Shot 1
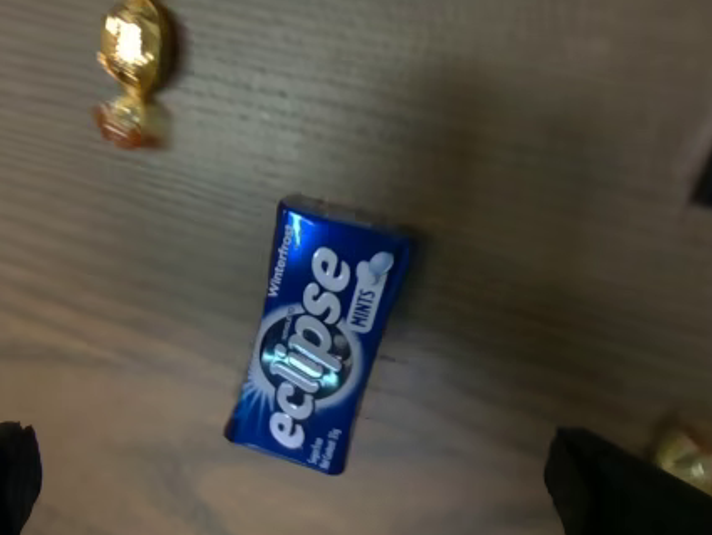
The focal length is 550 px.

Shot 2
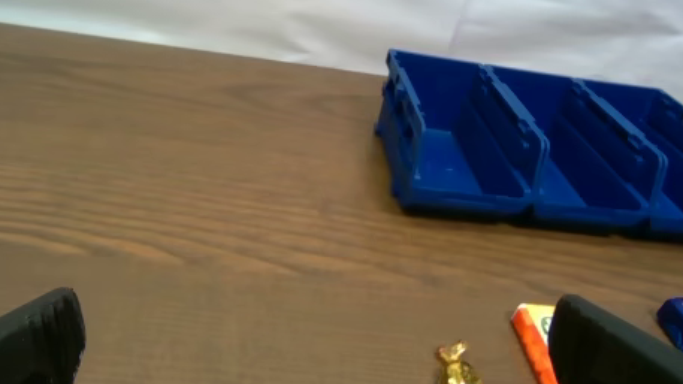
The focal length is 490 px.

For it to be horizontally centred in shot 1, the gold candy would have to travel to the right.
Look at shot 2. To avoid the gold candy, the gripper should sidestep left.
